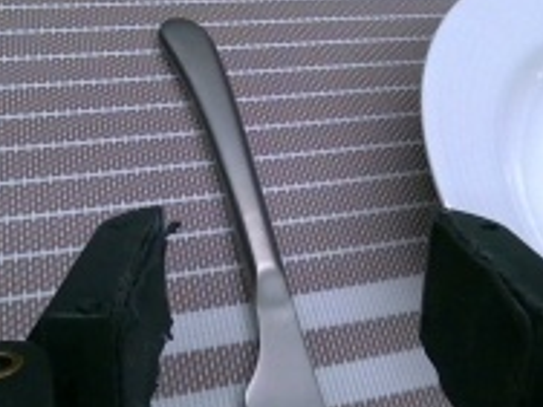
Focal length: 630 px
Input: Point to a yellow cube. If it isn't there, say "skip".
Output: skip
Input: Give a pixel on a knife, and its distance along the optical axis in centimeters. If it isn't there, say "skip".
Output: <261, 229>, 19.2 centimeters
